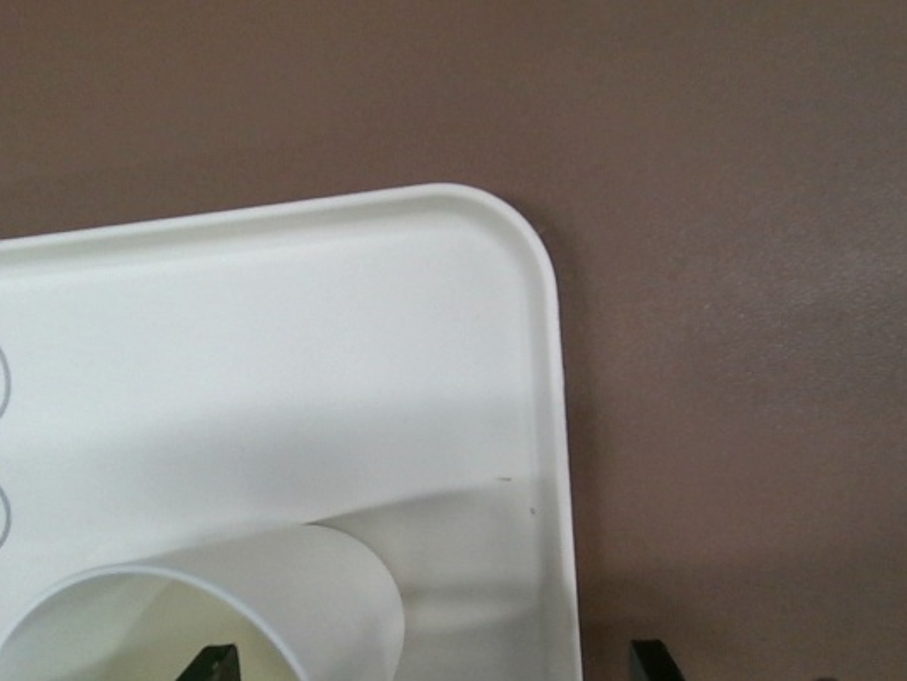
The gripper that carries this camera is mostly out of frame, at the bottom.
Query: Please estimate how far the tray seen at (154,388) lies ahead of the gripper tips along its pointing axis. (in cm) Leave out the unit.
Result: 5.7
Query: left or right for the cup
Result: left
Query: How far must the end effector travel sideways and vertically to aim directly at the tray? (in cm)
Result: 9.3 to the left and 6.1 up
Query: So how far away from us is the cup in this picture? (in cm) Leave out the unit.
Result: 14.6
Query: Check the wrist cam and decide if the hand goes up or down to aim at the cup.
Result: up
